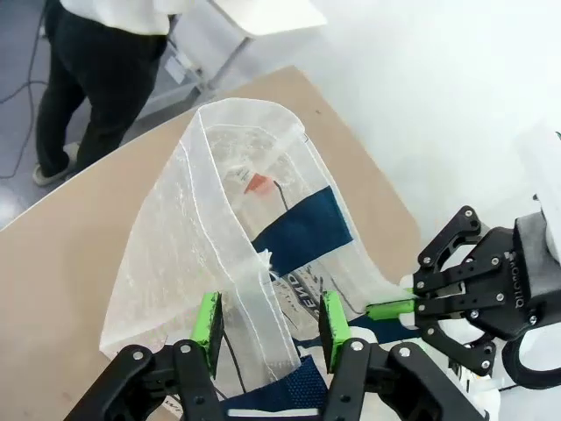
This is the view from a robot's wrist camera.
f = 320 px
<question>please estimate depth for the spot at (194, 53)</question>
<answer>About 1.61 metres from the camera.</answer>
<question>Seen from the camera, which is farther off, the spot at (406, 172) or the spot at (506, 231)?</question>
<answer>Farther: the spot at (406, 172)</answer>
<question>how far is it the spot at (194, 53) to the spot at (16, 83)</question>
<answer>Roughly 1.00 metres in a straight line.</answer>
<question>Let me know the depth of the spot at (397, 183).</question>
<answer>Somewhere near 1.33 metres.</answer>
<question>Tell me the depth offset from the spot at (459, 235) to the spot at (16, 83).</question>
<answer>The spot at (16, 83) is farther by 0.83 metres.</answer>
